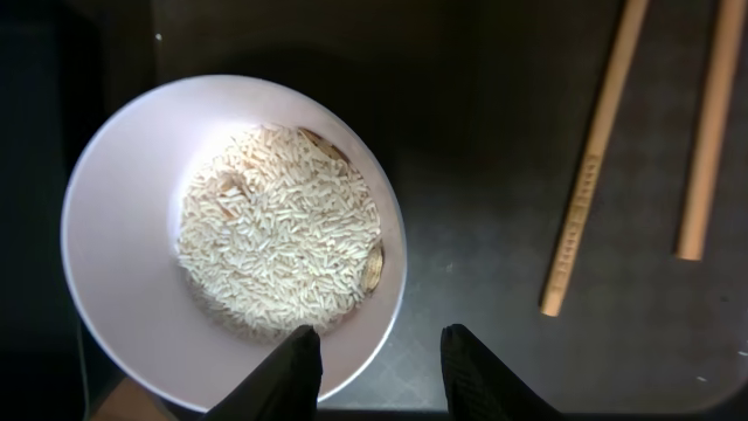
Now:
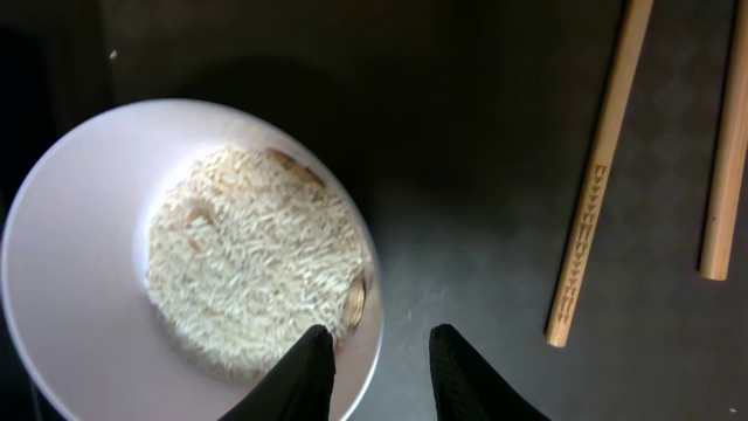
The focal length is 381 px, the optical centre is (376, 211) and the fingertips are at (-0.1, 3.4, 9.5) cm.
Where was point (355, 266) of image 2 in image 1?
[374, 235]
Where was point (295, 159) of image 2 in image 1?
[323, 137]
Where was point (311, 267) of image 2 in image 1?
[334, 235]
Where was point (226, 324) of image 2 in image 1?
[253, 286]
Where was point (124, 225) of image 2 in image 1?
[161, 193]
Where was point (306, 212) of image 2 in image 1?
[332, 186]
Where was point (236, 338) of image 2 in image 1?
[262, 299]
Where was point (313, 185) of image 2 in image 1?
[339, 161]
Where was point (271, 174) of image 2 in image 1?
[301, 151]
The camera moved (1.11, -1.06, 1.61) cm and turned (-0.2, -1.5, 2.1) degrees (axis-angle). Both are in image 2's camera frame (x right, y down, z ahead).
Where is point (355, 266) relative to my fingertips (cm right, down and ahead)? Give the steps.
Same point in image 1: (374, 235)
Lens distortion: small
With the camera's turn undone = (374, 235) rotated by (0.2, 1.5, -2.1) degrees = (385, 234)
Parallax in y = 234 − 266 = -32 px
Pixels from centre = 234 − 211 = 23 px
Depth = (focal length × move down − pixels from centre × move ahead) / parallax = (381 × (-1.06) − 23 × 1.61) / (-32) = (-403.86 − 37.03) / (-32) = -440.89 / (-32) = 13.8 cm
Right of the camera = (x − centre x) × depth / focal length = (355 − 376) × 13.8 / 381 = -0.8 cm
Down from the camera = (y − centre y) × depth / focal length = (266 − 211) × 13.8 / 381 = 2.0 cm
Offset = (right, down, depth) − fingertips = (-0.8, 2.0, 13.8) − (-0.1, 3.4, 9.5) = (-0.7, -1.4, 4.3) cm
Would the fingertips close on that exact spot? no
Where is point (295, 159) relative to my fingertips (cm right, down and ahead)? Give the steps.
Same point in image 1: (323, 137)
Lens distortion: small
With the camera's turn undone = (323, 137) rotated by (0.2, 1.5, -2.1) degrees = (330, 138)
Parallax in x = 330 − 295 = 35 px
Pixels from centre = 330 − 376 = -46 px
Depth = (focal length × move right − pixels from centre × move ahead) / parallax = (381 × 1.11 − (-46) × 1.61) / 35 = (422.91 − (-74.06)) / 35 = 496.97 / 35 = 14.2 cm
Right of the camera = (x − centre x) × depth / focal length = (295 − 376) × 14.2 / 381 = -3.0 cm
Down from the camera = (y − centre y) × depth / focal length = (159 − 211) × 14.2 / 381 = -1.9 cm
Offset = (right, down, depth) − fingertips = (-3.0, -1.9, 14.2) − (-0.1, 3.4, 9.5) = (-2.9, -5.3, 4.7) cm
Would the fingertips close on that exact spot? no
